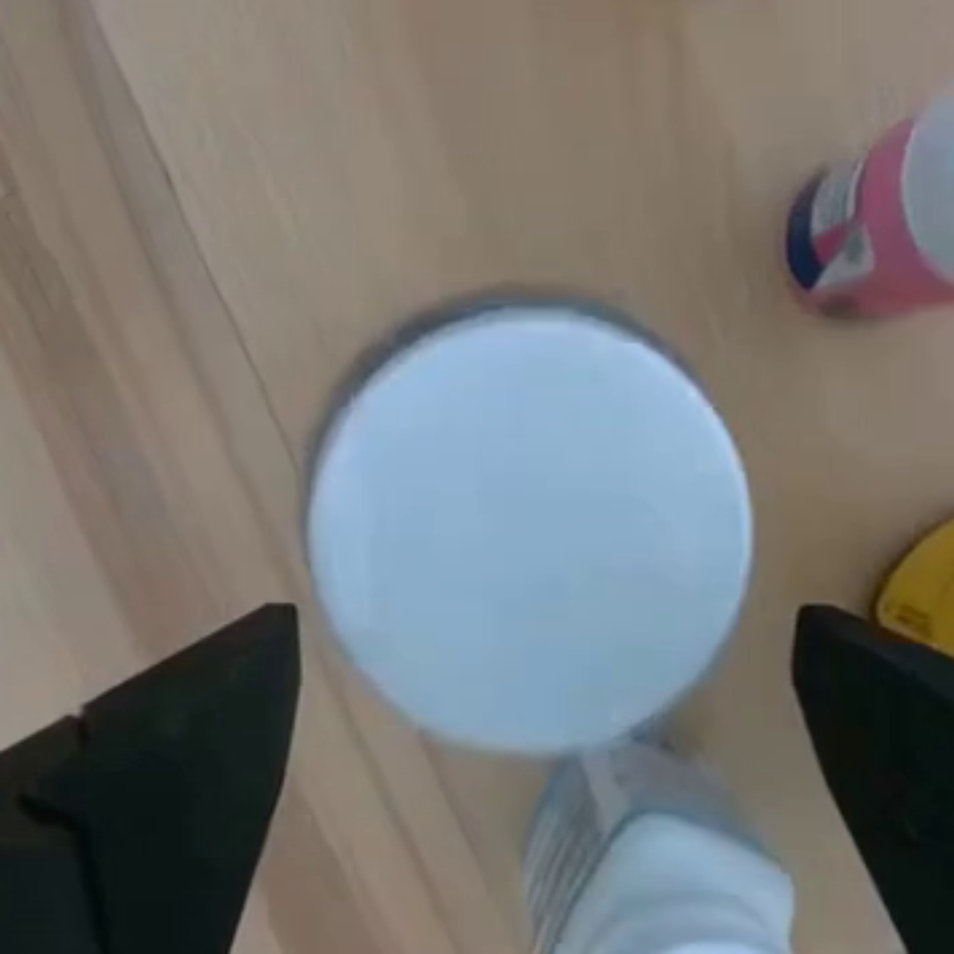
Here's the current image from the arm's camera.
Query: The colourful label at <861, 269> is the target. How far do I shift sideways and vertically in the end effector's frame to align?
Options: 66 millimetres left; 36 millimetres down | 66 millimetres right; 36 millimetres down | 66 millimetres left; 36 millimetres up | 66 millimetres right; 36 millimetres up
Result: 66 millimetres right; 36 millimetres up
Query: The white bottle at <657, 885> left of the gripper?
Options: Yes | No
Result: No
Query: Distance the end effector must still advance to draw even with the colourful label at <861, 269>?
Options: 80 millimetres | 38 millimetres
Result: 80 millimetres
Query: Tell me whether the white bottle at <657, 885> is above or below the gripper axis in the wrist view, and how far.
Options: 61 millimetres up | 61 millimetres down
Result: 61 millimetres down
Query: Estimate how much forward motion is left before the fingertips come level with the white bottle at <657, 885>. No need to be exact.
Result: 20 millimetres
